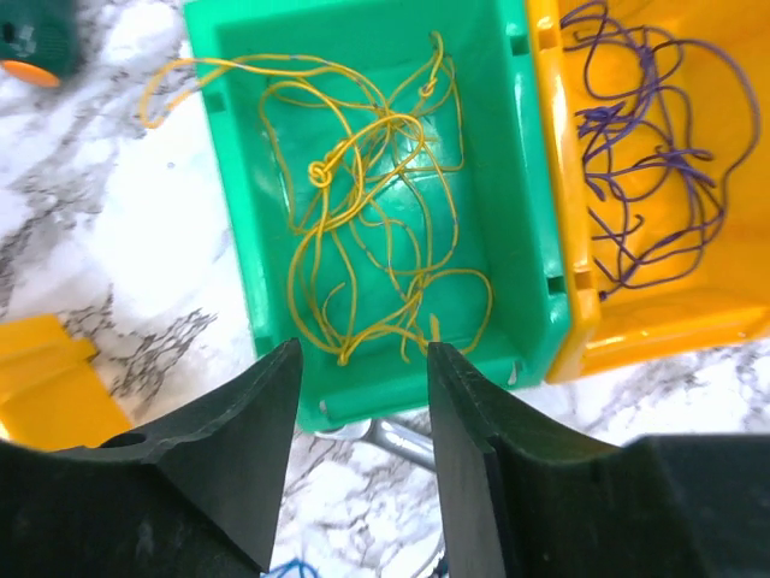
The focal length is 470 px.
Input: By how much should the gripper move forward to bring its tips level with the green-handled screwdriver located at (x=39, y=29)? A rough figure will do.
Output: 14 cm.
Input: Do you know how far the fingertips are from the green plastic bin located at (x=378, y=36)? A rough figure will do.
Output: 13 cm.
Input: Which way is the smaller yellow bin located at (x=717, y=306) from the fingertips, left or right, and how far? A rough figure will do.
Output: Right 17 cm.
Input: Estimate how much forward motion is left before the fingertips draw even with the smaller yellow bin located at (x=717, y=306). A rough figure will do.
Output: 6 cm.
Input: The gripper needs to line up with the green-handled screwdriver located at (x=39, y=29); what side-to-side move does that take? A rough figure will do.
Output: Left 15 cm.
